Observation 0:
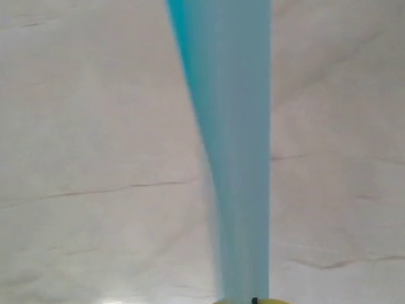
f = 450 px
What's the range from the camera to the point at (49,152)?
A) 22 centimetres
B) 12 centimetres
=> A
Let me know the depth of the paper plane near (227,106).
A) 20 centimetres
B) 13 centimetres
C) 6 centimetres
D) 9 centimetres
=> A
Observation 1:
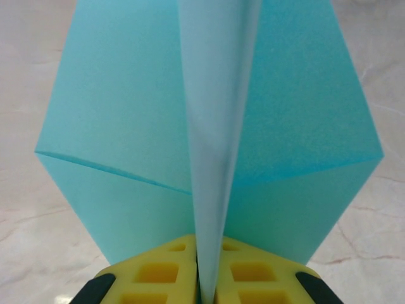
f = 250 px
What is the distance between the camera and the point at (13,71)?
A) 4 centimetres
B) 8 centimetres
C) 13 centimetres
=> C
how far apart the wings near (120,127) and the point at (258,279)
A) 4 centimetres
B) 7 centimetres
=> B
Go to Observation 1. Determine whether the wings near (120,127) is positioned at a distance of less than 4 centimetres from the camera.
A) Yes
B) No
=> B
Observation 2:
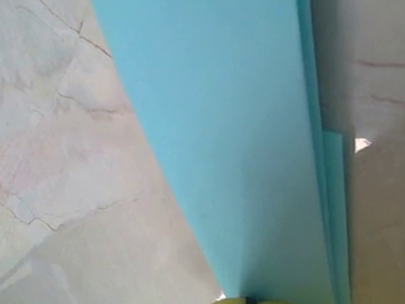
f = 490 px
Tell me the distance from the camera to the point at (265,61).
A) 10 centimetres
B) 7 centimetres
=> B
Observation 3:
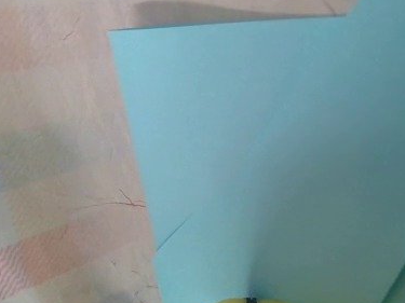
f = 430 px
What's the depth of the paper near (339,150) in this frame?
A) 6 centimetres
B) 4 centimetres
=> A
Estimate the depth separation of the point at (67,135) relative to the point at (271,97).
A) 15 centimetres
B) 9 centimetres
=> B
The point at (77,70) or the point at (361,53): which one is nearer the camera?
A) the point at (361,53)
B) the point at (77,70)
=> A
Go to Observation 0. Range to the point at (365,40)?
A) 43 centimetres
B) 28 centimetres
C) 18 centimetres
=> C
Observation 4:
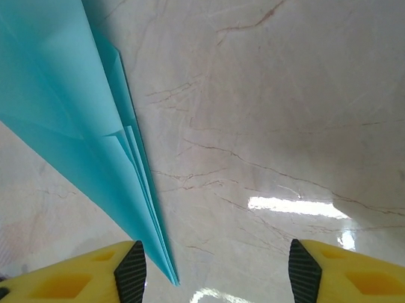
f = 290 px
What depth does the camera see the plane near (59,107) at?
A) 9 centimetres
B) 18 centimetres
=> B
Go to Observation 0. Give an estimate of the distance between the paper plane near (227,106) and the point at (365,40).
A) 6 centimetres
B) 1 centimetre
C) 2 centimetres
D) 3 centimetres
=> A
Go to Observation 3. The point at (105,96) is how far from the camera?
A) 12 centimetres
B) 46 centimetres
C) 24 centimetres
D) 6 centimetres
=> A
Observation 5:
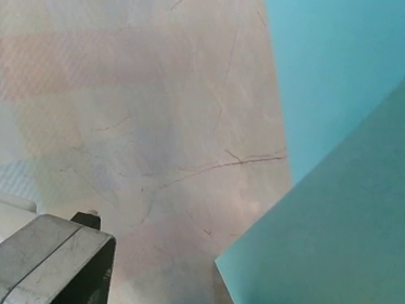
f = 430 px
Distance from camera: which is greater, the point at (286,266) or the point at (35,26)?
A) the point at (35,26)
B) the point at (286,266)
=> A
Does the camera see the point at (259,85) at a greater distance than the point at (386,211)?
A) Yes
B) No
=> A
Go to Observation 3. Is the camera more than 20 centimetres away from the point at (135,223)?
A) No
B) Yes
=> A
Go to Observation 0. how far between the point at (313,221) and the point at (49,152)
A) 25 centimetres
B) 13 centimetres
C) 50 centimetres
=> B
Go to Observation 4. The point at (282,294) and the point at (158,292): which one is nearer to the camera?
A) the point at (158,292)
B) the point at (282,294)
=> B
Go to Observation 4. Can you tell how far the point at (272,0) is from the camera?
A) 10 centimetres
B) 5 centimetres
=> A
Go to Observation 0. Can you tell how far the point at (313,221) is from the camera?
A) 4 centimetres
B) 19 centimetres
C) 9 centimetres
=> B
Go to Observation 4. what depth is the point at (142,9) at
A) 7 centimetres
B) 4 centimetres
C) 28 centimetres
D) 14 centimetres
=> D
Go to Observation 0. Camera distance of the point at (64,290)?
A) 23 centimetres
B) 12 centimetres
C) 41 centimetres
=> A
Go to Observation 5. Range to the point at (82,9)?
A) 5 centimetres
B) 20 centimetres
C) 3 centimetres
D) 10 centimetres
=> B
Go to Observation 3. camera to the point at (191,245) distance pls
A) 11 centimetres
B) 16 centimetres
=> A
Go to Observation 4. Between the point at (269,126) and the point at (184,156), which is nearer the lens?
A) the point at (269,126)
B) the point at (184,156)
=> A
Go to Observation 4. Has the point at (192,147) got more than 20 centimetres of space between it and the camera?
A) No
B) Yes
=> A
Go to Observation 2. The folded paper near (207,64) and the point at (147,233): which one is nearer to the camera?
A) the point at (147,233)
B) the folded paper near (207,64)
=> B
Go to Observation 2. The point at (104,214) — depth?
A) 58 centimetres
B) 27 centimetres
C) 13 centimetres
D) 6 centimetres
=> C
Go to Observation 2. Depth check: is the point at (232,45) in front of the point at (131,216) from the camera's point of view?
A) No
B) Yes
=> B
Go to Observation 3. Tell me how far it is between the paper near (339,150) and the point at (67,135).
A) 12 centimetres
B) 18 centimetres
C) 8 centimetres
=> A
